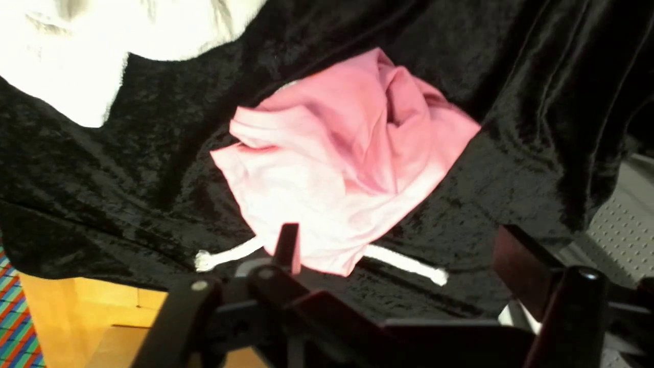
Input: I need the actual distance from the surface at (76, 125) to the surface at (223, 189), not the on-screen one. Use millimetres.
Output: As the crow flies, the surface at (76, 125) to the surface at (223, 189) is 145 millimetres.
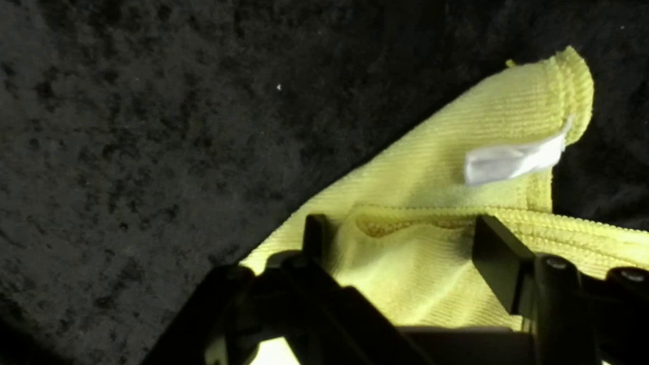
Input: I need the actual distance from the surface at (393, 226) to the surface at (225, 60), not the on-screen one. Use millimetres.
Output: As the crow flies, the surface at (393, 226) to the surface at (225, 60) is 93 millimetres.
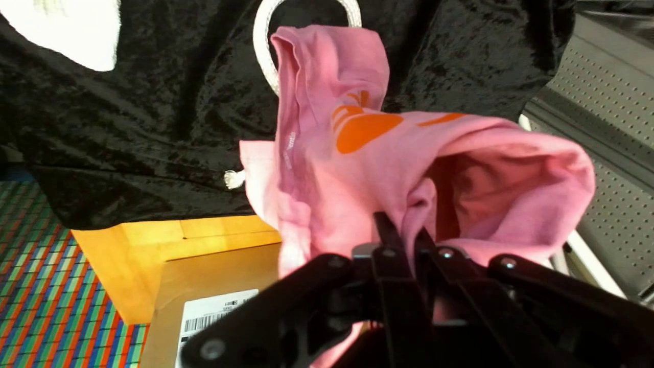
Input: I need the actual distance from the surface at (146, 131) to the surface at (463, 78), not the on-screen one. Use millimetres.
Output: As the crow flies, the surface at (146, 131) to the surface at (463, 78) is 369 millimetres.
